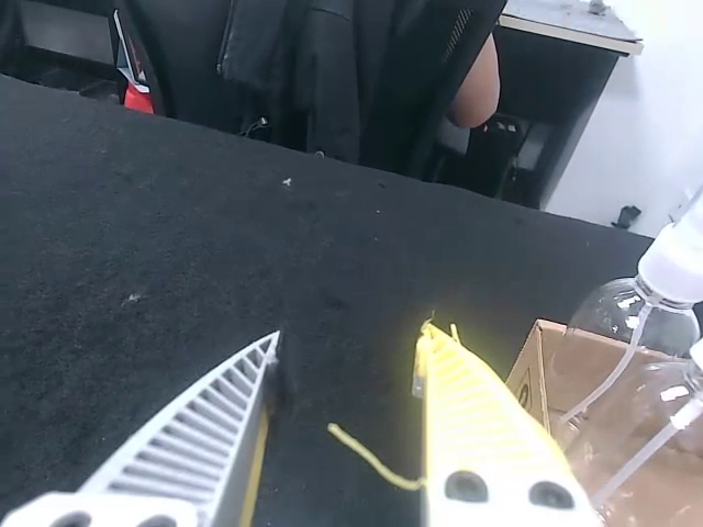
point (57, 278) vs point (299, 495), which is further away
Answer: Point (57, 278)
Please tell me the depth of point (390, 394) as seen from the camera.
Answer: Approximately 28.5 centimetres
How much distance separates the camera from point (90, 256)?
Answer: Approximately 34.8 centimetres
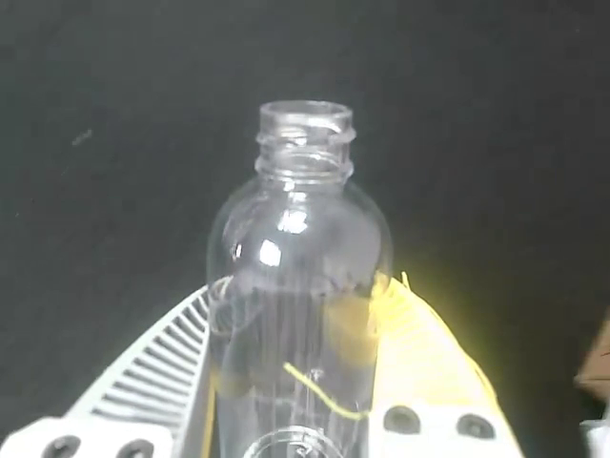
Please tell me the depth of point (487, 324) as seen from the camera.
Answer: Approximately 27.0 centimetres
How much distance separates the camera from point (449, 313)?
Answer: Approximately 27.2 centimetres
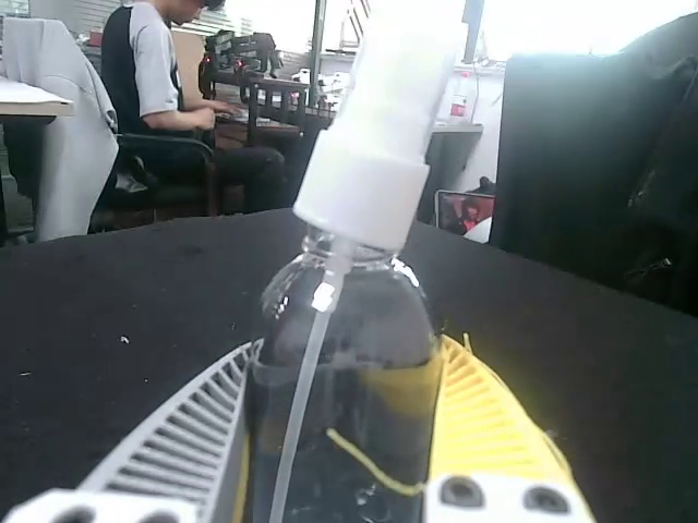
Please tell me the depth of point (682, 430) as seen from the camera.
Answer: Approximately 30.1 centimetres
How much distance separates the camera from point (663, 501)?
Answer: Approximately 24.1 centimetres
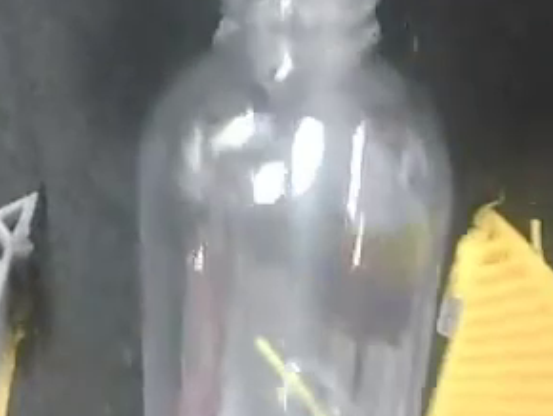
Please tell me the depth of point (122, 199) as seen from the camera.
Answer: Approximately 15.7 centimetres
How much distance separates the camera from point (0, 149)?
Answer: Approximately 15.4 centimetres
